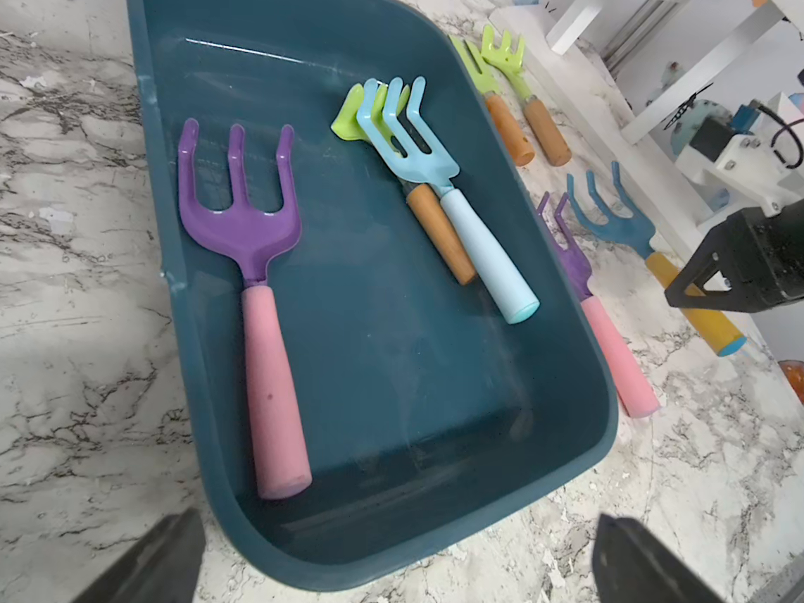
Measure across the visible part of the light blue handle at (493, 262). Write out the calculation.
Real size ≈ 10.5 cm
Edges: (451, 189), (526, 318)
Apparent size = sqrt((526 - 451)^2 + (318 - 189)^2) = 149 px
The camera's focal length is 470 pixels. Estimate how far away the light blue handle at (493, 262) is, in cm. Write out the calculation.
Distance from the camera = focal length * real size / apparent size = 470 * 10.5 / 149 = 33.1 cm
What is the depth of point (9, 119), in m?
0.256
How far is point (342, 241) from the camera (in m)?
0.327
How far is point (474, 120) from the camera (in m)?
0.381
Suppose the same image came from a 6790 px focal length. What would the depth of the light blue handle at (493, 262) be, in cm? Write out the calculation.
Distance from the camera = focal length * real size / apparent size = 6790 * 10.5 / 149 = 478.5 cm
